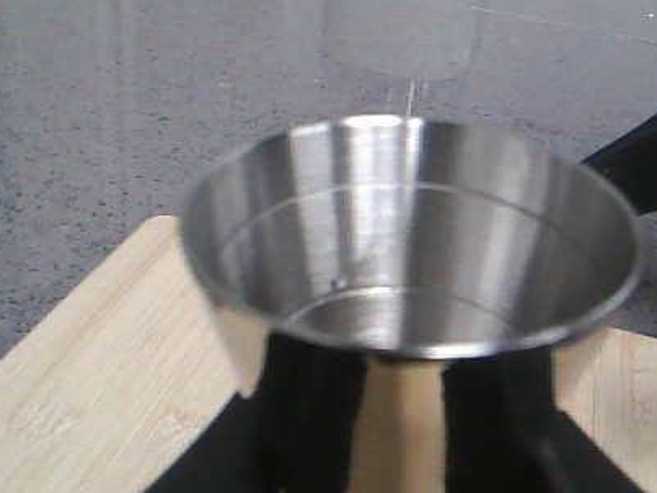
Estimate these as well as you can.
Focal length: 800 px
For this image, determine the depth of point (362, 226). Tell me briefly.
Maybe 10.5 cm.
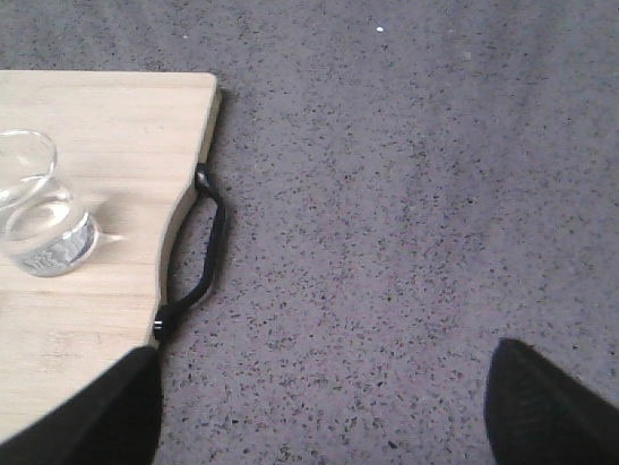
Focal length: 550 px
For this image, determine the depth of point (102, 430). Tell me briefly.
Maybe 8.6 cm.
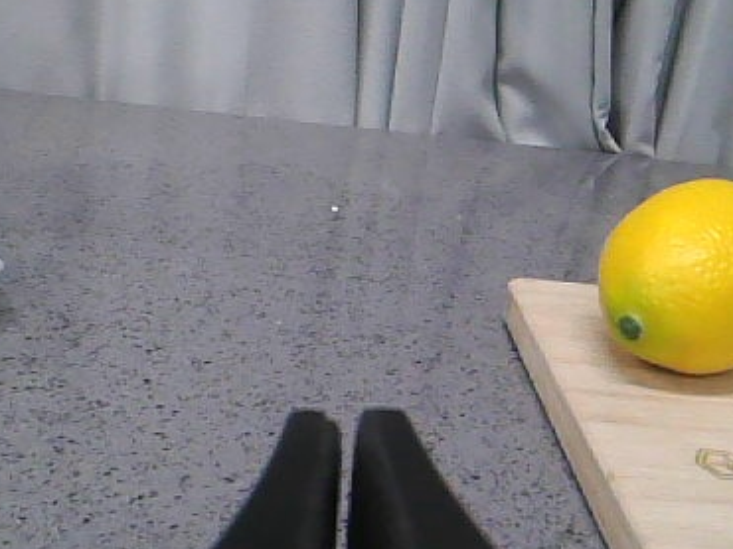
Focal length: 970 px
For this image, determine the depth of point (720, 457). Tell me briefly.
Maybe 31.3 cm.
